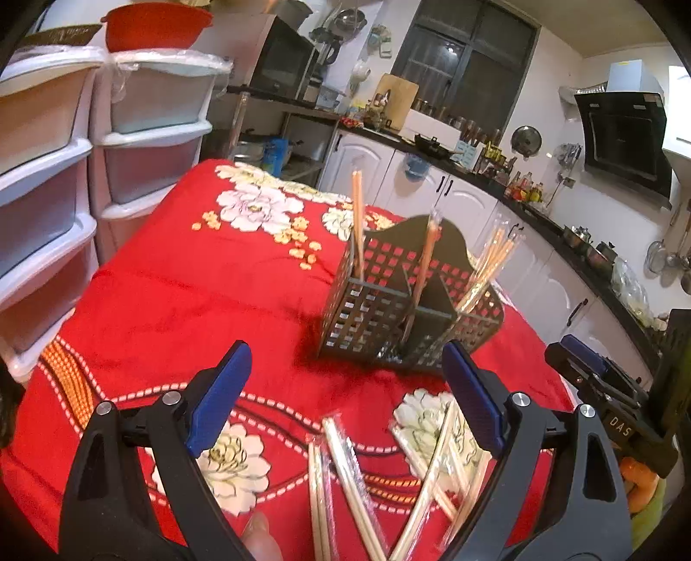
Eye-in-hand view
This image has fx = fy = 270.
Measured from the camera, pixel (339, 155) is 171 cm away.
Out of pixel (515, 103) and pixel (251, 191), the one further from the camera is pixel (515, 103).
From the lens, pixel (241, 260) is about 34 cm away.
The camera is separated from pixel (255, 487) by 14 cm.
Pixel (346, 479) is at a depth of 17 cm.
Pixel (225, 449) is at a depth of 16 cm.
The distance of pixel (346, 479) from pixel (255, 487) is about 7 cm.
